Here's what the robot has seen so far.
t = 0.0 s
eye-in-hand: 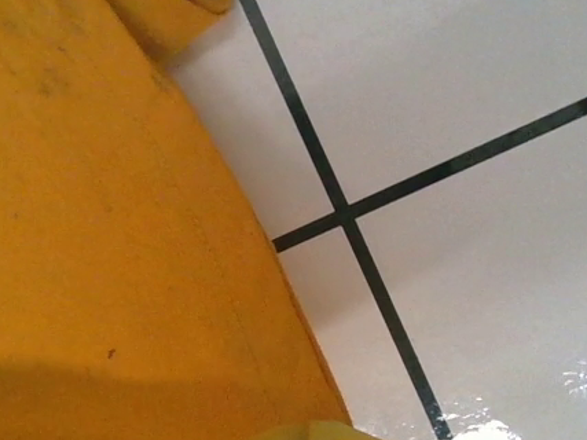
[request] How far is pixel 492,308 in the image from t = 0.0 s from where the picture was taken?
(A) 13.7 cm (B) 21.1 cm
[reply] A
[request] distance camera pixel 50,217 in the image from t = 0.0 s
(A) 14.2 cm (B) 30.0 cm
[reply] A
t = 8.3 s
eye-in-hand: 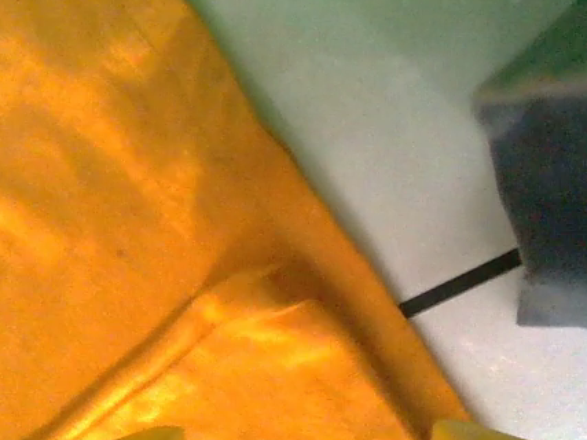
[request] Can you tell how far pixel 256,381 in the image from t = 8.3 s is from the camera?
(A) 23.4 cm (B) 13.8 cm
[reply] B
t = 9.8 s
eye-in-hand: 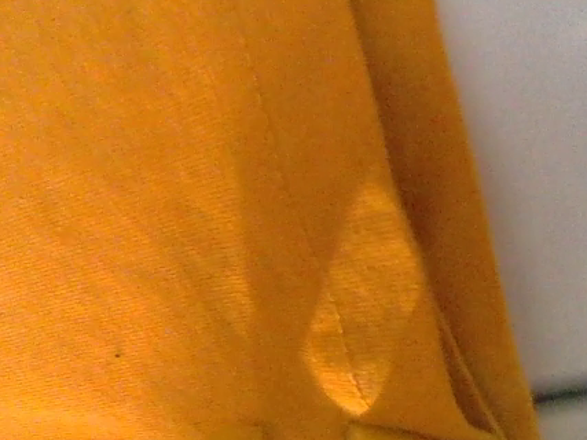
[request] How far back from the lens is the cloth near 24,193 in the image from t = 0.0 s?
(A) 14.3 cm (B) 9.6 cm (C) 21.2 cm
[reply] A
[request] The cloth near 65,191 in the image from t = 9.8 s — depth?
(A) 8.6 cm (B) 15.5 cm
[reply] A
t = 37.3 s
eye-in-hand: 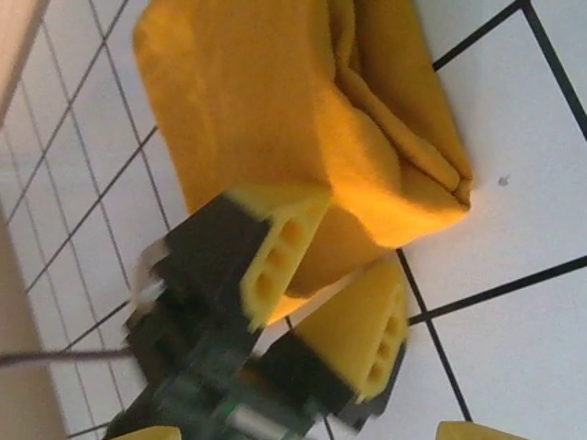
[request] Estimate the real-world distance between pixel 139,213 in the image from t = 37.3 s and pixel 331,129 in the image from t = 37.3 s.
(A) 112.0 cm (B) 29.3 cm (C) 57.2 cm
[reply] B
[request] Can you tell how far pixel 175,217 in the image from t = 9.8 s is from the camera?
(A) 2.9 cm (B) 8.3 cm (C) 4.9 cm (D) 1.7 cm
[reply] B
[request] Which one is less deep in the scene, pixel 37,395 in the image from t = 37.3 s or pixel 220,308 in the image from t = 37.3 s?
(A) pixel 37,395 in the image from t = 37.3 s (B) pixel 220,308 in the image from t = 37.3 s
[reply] B
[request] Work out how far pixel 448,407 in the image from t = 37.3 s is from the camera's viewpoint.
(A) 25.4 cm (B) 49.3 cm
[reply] A
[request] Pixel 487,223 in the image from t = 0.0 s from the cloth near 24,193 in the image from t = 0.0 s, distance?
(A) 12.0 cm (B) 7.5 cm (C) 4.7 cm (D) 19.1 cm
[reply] A
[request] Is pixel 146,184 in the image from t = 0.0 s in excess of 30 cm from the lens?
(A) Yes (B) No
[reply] B
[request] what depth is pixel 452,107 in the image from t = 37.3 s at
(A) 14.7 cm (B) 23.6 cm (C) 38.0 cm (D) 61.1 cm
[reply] B
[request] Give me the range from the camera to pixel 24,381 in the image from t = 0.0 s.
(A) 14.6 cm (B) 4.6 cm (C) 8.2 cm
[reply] A
